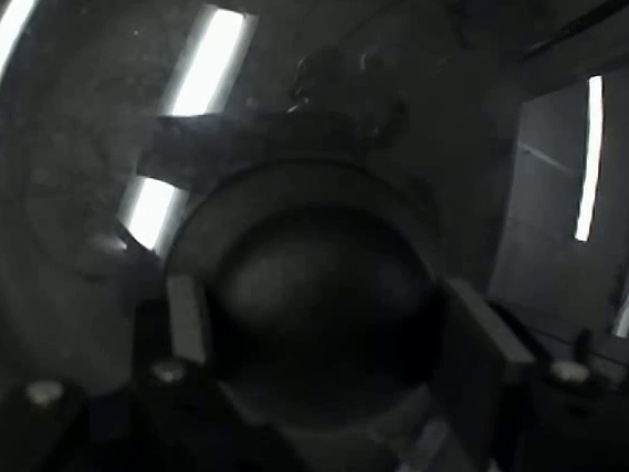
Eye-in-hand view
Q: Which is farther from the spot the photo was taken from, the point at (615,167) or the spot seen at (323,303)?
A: point at (615,167)
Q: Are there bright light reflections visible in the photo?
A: Yes, several
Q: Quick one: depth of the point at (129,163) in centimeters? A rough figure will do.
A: 21
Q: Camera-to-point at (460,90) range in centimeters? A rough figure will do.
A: 23
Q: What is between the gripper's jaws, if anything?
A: A dark, rounded object
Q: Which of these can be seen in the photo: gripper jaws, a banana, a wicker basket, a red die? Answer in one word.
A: Jaws
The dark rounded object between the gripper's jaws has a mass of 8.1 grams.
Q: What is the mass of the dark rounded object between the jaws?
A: Its mass is 8.1 grams.
